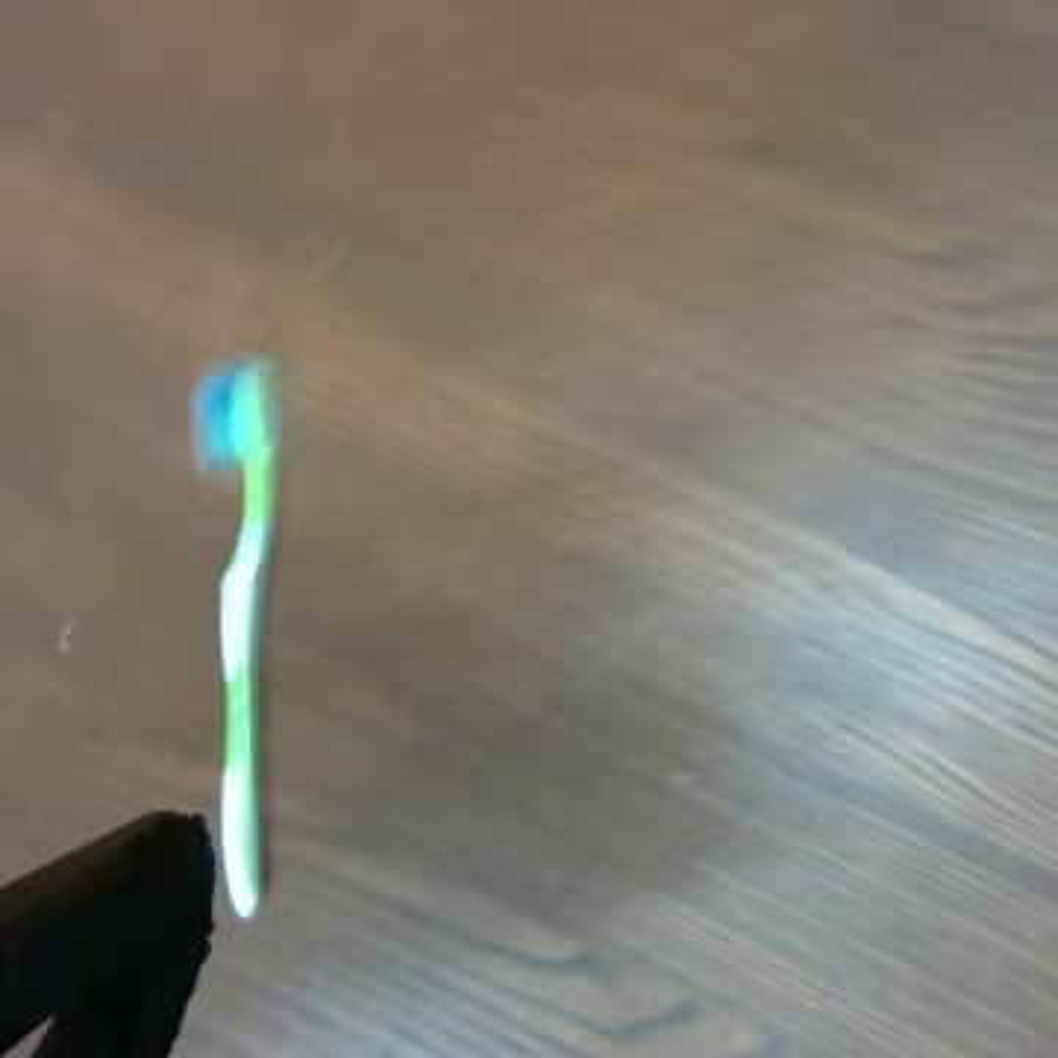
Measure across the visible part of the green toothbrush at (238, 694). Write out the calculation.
Actual size ≈ 19.4 cm
Opposite edges: (238, 362), (238, 912)
Size in the image = 912 - 362 = 550 px
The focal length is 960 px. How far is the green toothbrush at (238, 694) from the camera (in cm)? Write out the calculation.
Depth = focal length * actual size / size in the image = 960 * 19.4 / 550 = 33.9 cm
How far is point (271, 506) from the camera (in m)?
0.343
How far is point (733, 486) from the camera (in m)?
0.342
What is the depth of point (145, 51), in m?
0.363
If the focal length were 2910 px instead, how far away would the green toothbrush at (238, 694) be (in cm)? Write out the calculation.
Depth = focal length * actual size / size in the image = 2910 * 19.4 / 550 = 102.6 cm
